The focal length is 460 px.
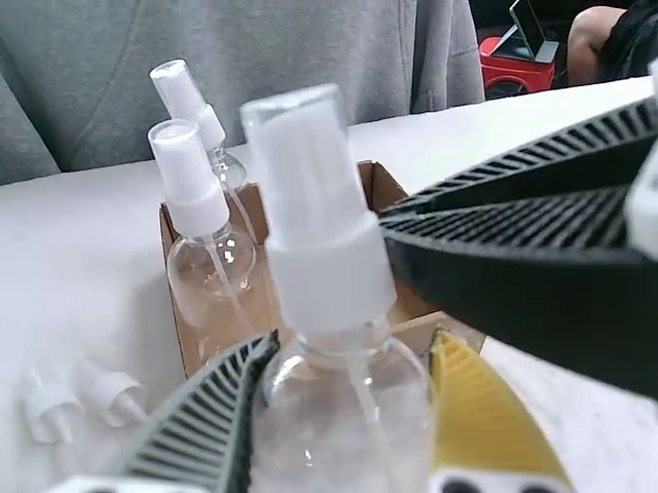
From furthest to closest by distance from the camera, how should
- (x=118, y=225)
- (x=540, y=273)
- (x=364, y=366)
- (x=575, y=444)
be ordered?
(x=118, y=225) → (x=575, y=444) → (x=364, y=366) → (x=540, y=273)

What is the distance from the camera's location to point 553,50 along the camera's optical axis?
5.392ft

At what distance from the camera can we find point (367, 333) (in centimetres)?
10.2

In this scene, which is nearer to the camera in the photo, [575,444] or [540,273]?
[540,273]

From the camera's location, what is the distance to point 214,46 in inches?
17.64

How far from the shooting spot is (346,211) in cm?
9.3

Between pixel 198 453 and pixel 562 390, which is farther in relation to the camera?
pixel 562 390

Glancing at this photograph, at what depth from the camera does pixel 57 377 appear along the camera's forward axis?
0.930 feet

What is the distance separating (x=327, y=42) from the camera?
466 mm

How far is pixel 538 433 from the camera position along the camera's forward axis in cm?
8.5

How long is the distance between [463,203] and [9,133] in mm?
480

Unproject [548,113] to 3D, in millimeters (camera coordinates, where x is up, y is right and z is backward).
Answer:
(154, 248, -531)

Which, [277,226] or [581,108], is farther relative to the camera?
[581,108]

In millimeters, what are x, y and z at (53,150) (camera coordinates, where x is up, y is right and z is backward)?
(101, -286, -481)

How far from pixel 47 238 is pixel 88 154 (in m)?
0.123

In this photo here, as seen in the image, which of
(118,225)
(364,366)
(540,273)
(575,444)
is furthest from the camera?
(118,225)

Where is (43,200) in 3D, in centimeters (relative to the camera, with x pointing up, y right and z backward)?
(4.6, -27.6, -44.7)

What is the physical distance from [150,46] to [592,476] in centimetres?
46.8

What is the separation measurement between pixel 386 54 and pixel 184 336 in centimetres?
37.1

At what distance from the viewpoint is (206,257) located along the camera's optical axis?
228 millimetres

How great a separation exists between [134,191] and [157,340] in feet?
0.669

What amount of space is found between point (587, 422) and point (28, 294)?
37.7 centimetres

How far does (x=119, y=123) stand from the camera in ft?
1.541
